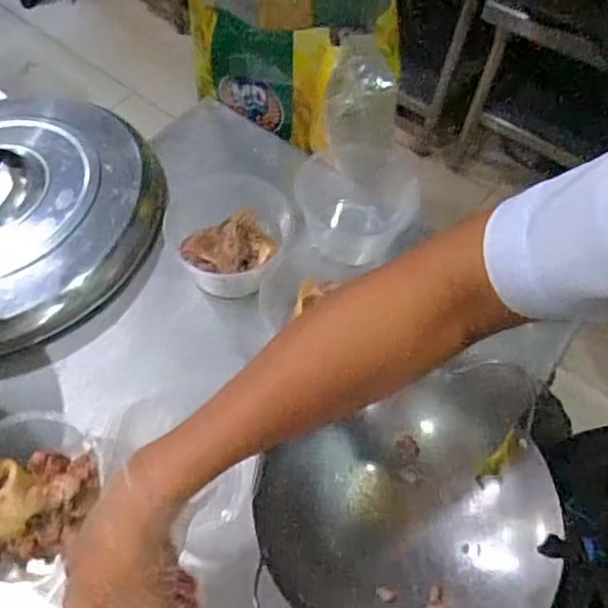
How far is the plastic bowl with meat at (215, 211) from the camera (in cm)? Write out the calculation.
Edges: (164, 231), (297, 231)
True size: about 15.6 cm
Size in pixels = 297 - 164 = 133 px
Focal length: about 600 px
Distance = focal length * true size / size in pixels = 600 * 15.6 / 133 = 70.4 cm
